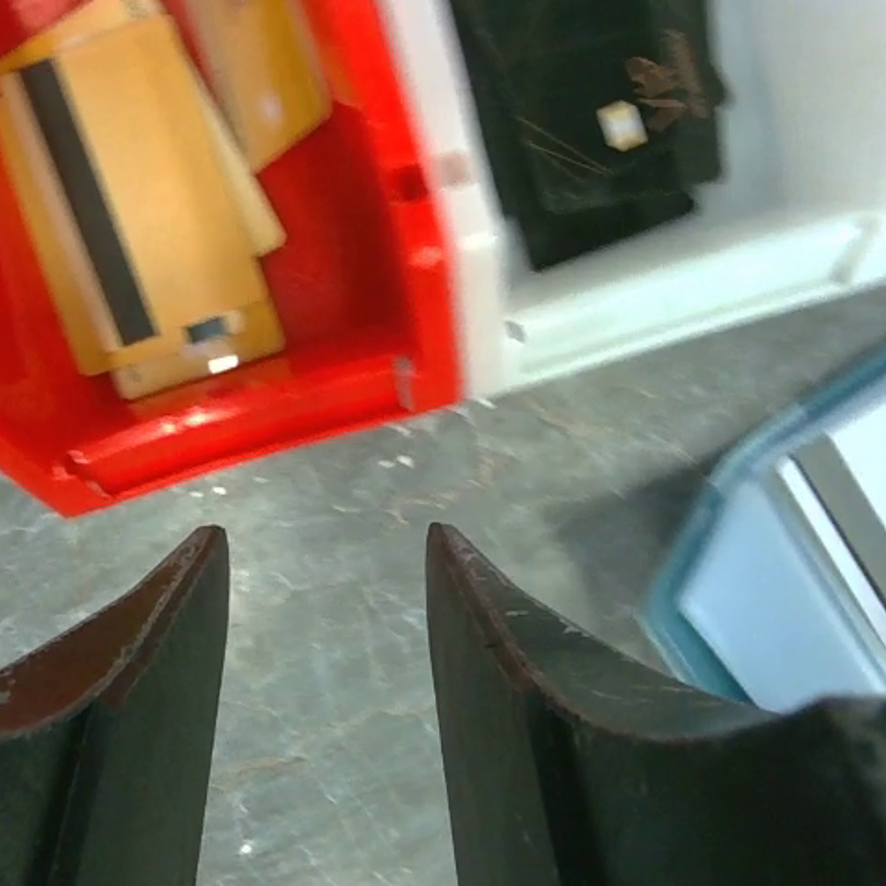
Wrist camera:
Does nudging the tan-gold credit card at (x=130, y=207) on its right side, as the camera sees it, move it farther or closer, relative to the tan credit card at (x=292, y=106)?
farther
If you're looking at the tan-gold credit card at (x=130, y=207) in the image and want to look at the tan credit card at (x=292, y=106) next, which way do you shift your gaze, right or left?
right
